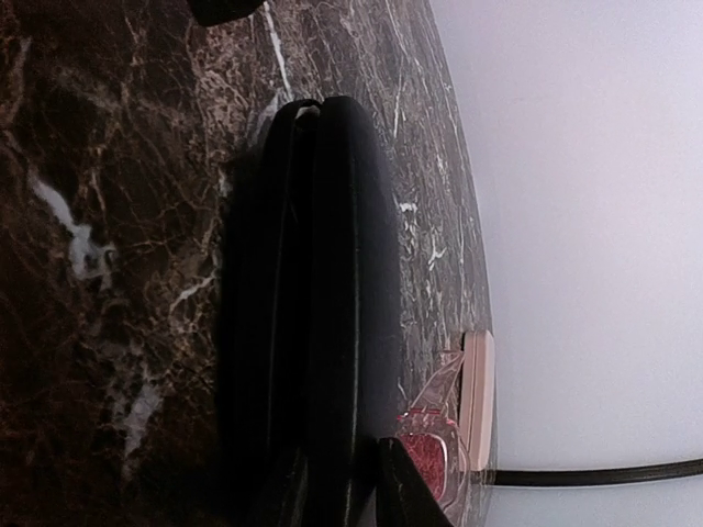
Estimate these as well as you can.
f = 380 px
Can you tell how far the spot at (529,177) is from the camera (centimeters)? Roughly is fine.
about 58 cm
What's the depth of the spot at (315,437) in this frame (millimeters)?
about 79 mm
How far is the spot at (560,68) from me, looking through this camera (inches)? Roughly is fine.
about 19 in
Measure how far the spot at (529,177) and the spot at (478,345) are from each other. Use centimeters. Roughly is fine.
about 35 cm
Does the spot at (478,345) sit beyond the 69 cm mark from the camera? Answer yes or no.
no
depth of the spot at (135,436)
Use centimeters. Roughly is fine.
about 8 cm
